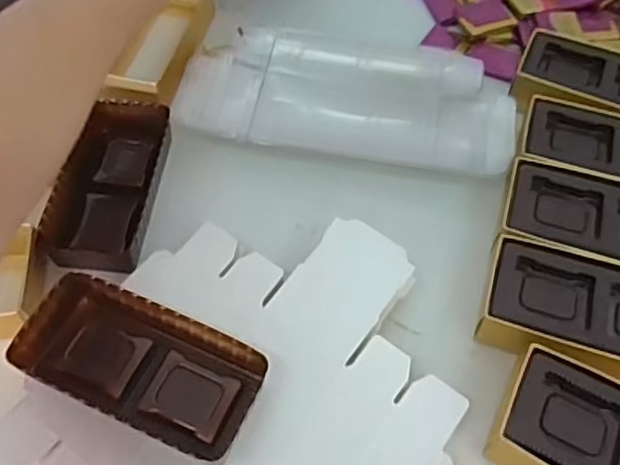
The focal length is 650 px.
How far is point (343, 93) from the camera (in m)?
0.424
